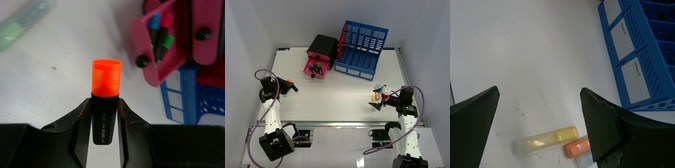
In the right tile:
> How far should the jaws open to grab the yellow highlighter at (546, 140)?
2.4 cm.
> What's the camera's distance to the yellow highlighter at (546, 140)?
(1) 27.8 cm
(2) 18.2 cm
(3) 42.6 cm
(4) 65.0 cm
1
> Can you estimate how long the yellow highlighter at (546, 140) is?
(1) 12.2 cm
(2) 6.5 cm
1
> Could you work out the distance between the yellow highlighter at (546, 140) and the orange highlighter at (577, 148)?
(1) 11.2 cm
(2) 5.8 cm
2
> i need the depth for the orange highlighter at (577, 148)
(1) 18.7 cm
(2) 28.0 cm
2
